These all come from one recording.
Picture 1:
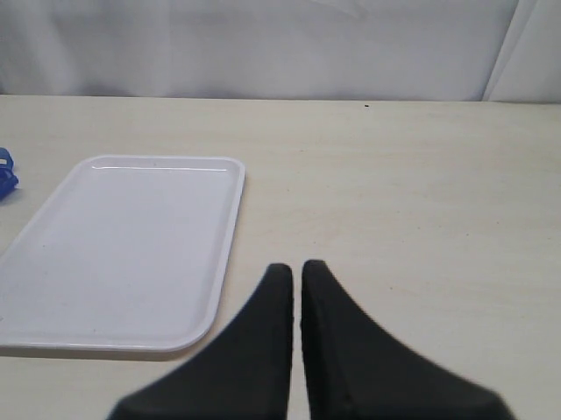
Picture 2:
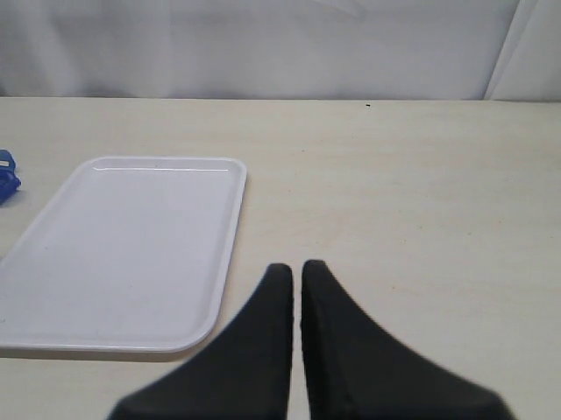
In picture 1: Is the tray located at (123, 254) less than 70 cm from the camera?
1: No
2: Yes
2: Yes
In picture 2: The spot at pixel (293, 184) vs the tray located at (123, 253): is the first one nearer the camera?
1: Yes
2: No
2: No
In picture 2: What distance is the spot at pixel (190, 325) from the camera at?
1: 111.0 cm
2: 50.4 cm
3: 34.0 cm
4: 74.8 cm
3: 34.0 cm
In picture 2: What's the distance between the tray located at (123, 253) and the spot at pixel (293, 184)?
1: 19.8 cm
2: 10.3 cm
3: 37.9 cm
1: 19.8 cm
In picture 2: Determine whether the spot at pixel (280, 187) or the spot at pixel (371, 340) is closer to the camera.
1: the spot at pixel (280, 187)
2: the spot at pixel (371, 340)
2: the spot at pixel (371, 340)
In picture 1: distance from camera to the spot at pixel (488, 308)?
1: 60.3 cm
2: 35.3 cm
2: 35.3 cm
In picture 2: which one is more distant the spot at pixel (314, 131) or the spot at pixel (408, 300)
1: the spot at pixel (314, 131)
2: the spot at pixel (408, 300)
1: the spot at pixel (314, 131)
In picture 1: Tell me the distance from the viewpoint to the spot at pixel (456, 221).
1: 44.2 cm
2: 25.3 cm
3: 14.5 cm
1: 44.2 cm
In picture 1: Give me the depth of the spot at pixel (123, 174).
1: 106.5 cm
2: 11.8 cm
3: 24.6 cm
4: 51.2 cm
4: 51.2 cm
